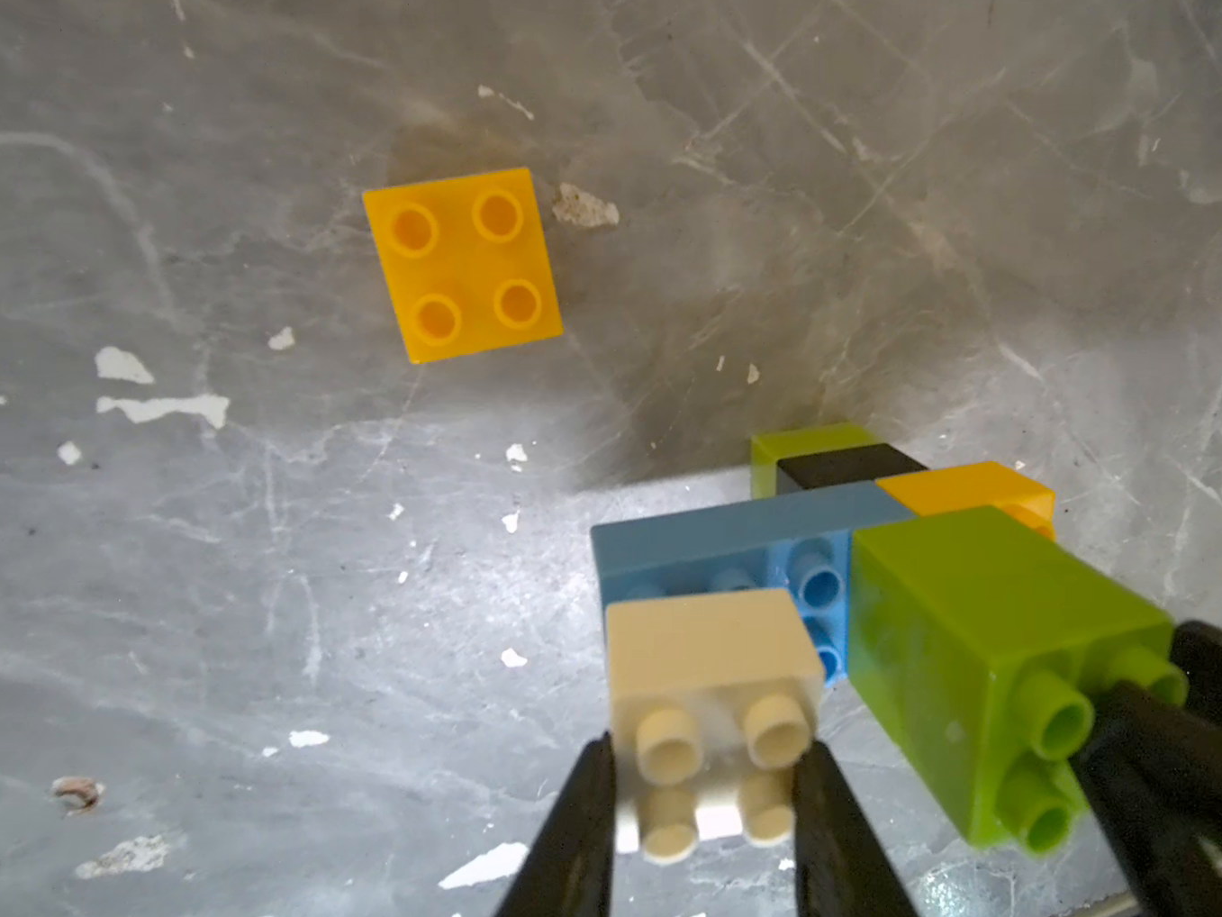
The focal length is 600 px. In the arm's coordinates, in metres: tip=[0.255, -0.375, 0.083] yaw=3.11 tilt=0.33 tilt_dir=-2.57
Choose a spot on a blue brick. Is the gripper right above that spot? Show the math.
Blue brick: at (776, 542)
Spot straight below the gripper: (694, 779)
Offset right in the picture ~ 0.022 m
Offset up in the picture ~ 0.026 m
Picture right, in the arm's axes = (cos(yaw), sin(yaw)) = (cos(3.11), sin(3.11)) = (-1.000, 0.032)
Picture up, in the arm's axes = (-sin(yaw), cos(yaw)) = (-0.032, -1.000)
Move = offset right * picture right + offset up * picture up = 0.022 * (-1.000, 0.032) + 0.026 * (-0.032, -1.000) = (-0.023, -0.025) m
Target = tip + move = (0.255, -0.375) + (-0.023, -0.025) = (0.232, -0.400) m
Distance to move = sqrt((-0.023)**2 + (-0.025)**2) = 0.034 m
Lined up (within 0.02 m)? 0.034 >= 0.02, so no
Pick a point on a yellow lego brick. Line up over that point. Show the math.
Yellow lego brick: at (458, 234)
Spot straight below the gripper: (694, 779)
Offset right in the picture ~ -0.031 m
Offset up in the picture ~ 0.078 m
Picture right, in the arm's axes = (cos(yaw), sin(yaw)) = (cos(3.11), sin(3.11)) = (-1.000, 0.032)
Picture up, in the arm's axes = (-sin(yaw), cos(yaw)) = (-0.032, -1.000)
Move = offset right * picture right + offset up * picture up = -0.031 * (-1.000, 0.032) + 0.078 * (-0.032, -1.000) = (0.029, -0.079) m
Target = tip + move = (0.255, -0.375) + (0.029, -0.079) = (0.284, -0.454) m
Distance to move = sqrt(0.029**2 + (-0.079)**2) = 0.084 m
Lined up already (within 0.02 m)? 0.084 >= 0.02, so no
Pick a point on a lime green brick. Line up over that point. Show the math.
Lime green brick: at (992, 632)
Spot straight below the gripper: (694, 779)
Offset right in the picture ~ 0.041 m
Offset up in the picture ~ 0.025 m
Picture right, in the arm's axes = (cos(yaw), sin(yaw)) = (cos(3.11), sin(3.11)) = (-1.000, 0.032)
Picture up, in the arm's axes = (-sin(yaw), cos(yaw)) = (-0.032, -1.000)
Move = offset right * picture right + offset up * picture up = 0.041 * (-1.000, 0.032) + 0.025 * (-0.032, -1.000) = (-0.042, -0.024) m
Target = tip + move = (0.255, -0.375) + (-0.042, -0.024) = (0.213, -0.399) m
Distance to move = sqrt((-0.042)**2 + (-0.024)**2) = 0.048 m
Lined up already (within 0.02 m)? 0.048 >= 0.02, so no
